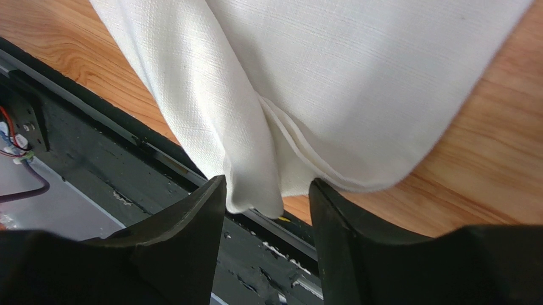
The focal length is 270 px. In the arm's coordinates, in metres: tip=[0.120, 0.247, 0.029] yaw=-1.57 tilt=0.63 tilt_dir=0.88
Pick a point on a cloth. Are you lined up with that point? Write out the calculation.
Cloth: at (308, 89)
Where the gripper would land if lowered straight down: (266, 182)
Offset right in the picture ≈ 0.014 m
Offset up in the picture ≈ 0.049 m
Picture right, in the arm's axes = (cos(yaw), sin(yaw)) = (cos(-1.57), sin(-1.57)) = (0.001, -1.000)
Picture up, in the arm's axes = (-sin(yaw), cos(yaw)) = (1.000, 0.001)
Move = offset right * picture right + offset up * picture up = 0.014 * (0.001, -1.000) + 0.049 * (1.000, 0.001) = (0.049, -0.014) m
New position = tip + move = (0.120, 0.247) + (0.049, -0.014) = (0.169, 0.233) m
Length of the move = sqrt(0.049^2 + (-0.014)^2) = 0.051 m
Lined up (within 0.02 m)? 0.051 >= 0.02, so no
